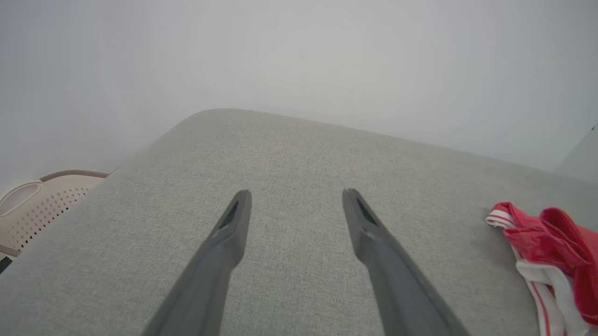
the surface at (463, 238) or the surface at (53, 269) in front: The surface at (53, 269).
Distance (the surface at (482, 171), the surface at (153, 216)): 42cm.
depth to the surface at (110, 292): 17cm.
